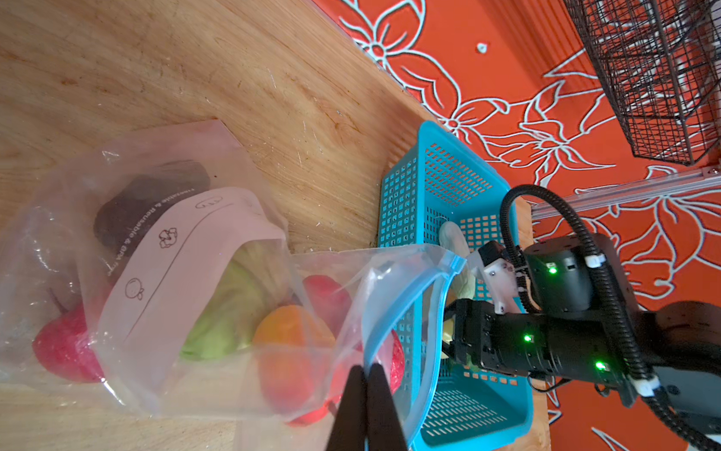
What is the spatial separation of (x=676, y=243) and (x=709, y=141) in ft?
0.714

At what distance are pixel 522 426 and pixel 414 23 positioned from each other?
57.2cm

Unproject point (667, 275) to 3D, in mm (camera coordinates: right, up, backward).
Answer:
(697, -105, -655)

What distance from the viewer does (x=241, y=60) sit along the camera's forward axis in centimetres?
33.3

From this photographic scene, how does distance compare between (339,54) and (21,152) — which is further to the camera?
(339,54)

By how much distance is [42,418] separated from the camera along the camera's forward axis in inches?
7.91

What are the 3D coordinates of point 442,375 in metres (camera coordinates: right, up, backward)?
(0.129, -0.219, -0.466)

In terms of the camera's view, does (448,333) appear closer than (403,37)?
Yes

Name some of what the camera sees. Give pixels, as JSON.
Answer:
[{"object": "green cabbage", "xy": [220, 319]}, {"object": "orange mango", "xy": [293, 346]}, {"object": "dark avocado", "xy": [149, 202]}, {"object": "blue zipper", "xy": [401, 304]}, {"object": "clear zip-top bag", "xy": [167, 242]}]

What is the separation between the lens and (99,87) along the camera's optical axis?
24.6 centimetres

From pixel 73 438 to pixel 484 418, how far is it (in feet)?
1.343

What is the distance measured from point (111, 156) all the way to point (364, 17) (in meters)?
0.400

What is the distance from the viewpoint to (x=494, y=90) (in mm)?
547

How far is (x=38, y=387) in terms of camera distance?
0.201m

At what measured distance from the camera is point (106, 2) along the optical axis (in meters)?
0.258

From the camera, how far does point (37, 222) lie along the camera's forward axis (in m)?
0.210

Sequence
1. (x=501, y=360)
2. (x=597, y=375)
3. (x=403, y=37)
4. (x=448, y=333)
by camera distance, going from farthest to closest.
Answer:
(x=403, y=37) → (x=448, y=333) → (x=501, y=360) → (x=597, y=375)

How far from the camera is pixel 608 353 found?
24.7 centimetres
